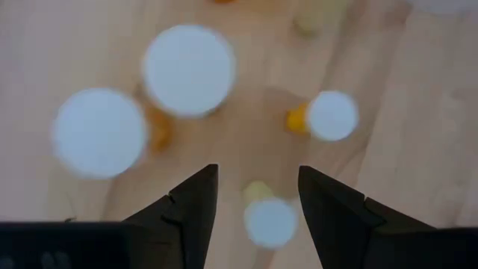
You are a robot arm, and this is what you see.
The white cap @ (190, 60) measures 4.5cm across.
